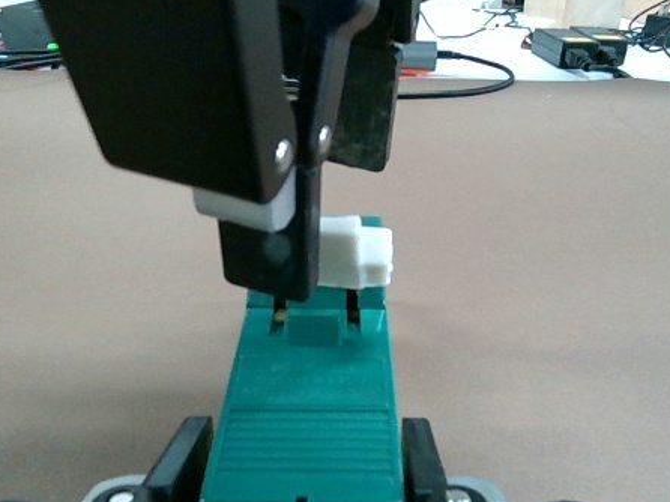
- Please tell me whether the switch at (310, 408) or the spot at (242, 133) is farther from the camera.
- The switch at (310, 408)
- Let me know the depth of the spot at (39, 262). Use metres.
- 0.265 metres
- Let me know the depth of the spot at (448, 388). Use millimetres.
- 190 millimetres
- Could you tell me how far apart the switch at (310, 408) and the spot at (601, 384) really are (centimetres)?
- 10.8 centimetres
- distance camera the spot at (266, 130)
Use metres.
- 0.100 metres
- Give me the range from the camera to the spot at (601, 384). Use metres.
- 0.190 metres
